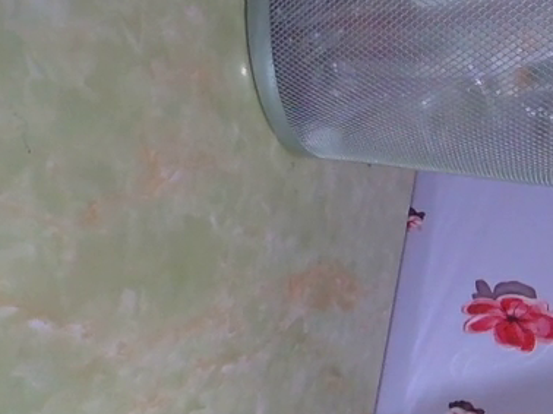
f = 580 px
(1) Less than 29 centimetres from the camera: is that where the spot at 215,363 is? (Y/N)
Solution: N
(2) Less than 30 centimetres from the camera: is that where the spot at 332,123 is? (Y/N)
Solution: N
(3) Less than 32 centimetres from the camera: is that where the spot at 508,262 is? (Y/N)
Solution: N
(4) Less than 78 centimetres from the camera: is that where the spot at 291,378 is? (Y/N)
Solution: Y
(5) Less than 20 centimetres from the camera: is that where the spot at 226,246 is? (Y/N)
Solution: N
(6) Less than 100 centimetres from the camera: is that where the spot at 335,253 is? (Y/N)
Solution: Y
